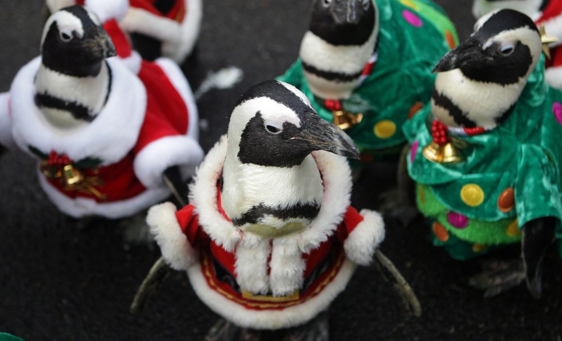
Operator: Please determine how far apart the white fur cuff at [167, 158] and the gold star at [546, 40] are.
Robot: 0.512 meters
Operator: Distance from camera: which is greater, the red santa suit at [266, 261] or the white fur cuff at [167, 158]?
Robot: the white fur cuff
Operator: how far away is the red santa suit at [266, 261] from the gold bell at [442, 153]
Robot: 0.283 meters
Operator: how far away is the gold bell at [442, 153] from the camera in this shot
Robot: 1.175 meters
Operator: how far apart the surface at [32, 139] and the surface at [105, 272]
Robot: 0.268 meters
